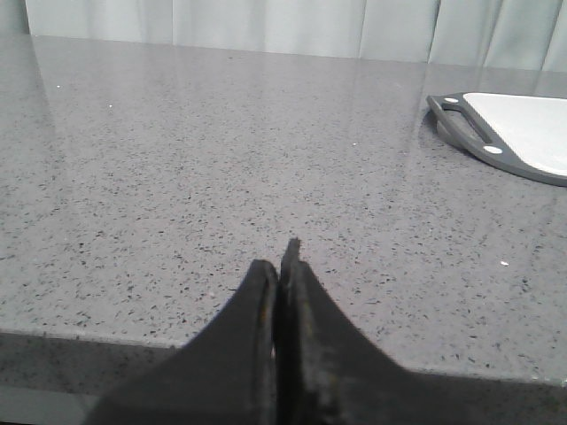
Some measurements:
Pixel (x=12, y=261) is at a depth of 22.7 cm.
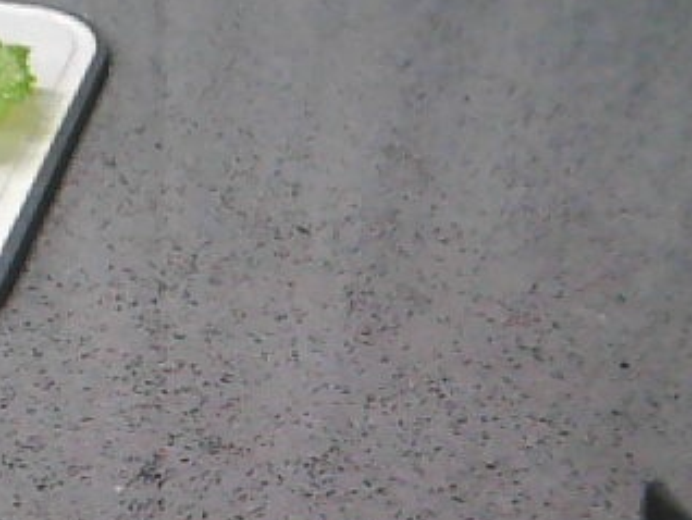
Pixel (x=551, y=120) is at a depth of 50.7 cm.
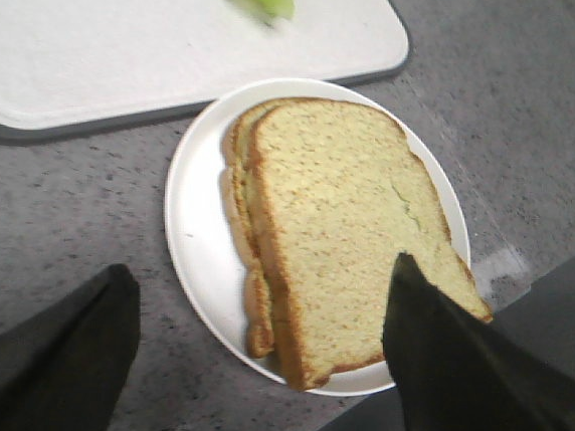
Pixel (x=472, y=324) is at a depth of 8.9 cm.
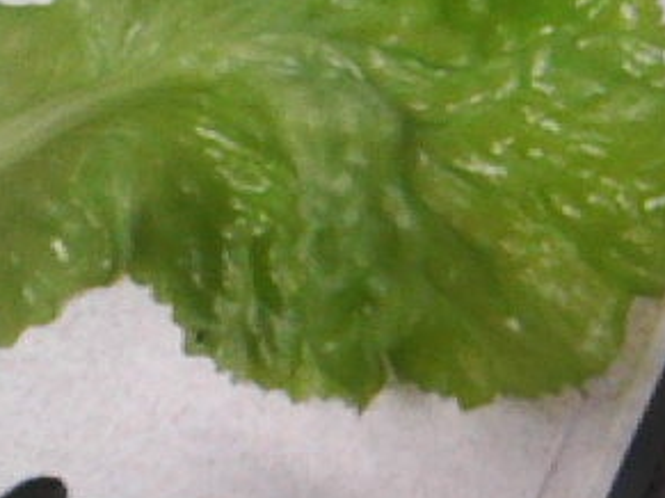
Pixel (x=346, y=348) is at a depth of 16.4 cm.
